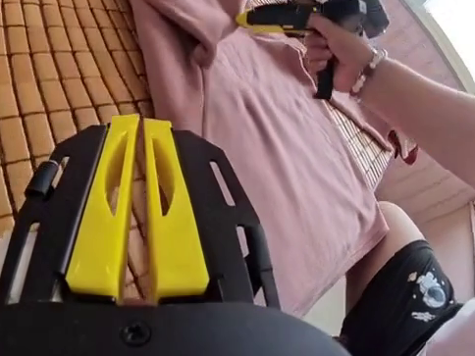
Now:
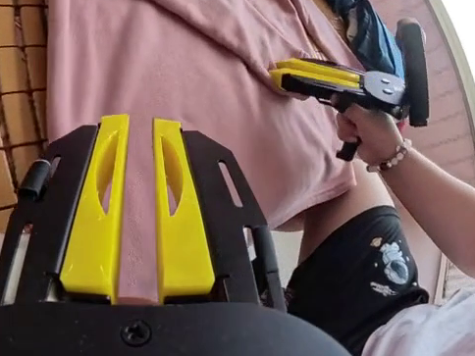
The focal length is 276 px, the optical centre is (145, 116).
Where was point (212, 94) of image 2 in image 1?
[261, 191]
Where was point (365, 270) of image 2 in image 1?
[405, 304]
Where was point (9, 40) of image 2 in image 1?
hidden
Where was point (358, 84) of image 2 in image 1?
moved
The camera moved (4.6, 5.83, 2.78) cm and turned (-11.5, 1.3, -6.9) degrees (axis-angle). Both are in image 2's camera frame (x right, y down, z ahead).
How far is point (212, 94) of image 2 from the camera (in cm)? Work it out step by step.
Same point in image 1: (261, 191)
Lens distortion: too large to triangulate
Estimated depth ≈ 25.9 cm
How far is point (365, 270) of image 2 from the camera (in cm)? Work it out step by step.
Same point in image 1: (405, 304)
Lens distortion: too large to triangulate
Estimated depth ≈ 24.3 cm
